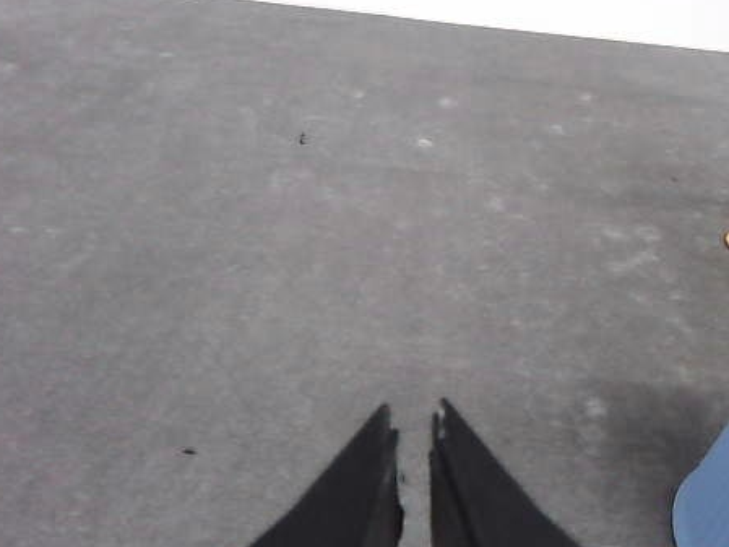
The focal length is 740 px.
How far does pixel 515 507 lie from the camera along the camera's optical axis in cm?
9.1

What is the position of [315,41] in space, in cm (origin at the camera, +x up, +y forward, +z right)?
(19.3, 61.2, -4.0)

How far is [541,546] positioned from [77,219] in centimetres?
33.0

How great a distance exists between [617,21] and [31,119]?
509 millimetres

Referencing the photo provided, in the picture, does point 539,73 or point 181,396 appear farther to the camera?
point 539,73

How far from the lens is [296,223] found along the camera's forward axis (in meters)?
0.380

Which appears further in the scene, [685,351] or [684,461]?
[685,351]

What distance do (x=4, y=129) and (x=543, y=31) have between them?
1.554 ft

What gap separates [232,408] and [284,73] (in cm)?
33.5

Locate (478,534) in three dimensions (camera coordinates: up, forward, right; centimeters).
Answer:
(-3.0, 8.5, 1.3)

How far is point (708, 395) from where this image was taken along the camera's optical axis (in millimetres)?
296

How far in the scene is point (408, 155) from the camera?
0.453m

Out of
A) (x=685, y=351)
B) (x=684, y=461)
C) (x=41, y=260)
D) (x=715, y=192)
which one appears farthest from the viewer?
(x=715, y=192)

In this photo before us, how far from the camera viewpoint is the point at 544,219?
0.401 metres

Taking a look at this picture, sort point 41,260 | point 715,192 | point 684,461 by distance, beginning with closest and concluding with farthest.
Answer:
point 684,461, point 41,260, point 715,192

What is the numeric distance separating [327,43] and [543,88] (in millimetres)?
182

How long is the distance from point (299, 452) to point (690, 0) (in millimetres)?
600

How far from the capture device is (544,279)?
0.355 m

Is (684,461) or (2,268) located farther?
(2,268)

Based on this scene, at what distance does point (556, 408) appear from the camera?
0.933 ft

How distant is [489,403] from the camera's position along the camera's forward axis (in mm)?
285

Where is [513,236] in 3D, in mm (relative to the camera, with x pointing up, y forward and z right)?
(20, 386, 79)

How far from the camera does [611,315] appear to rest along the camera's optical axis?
336 millimetres
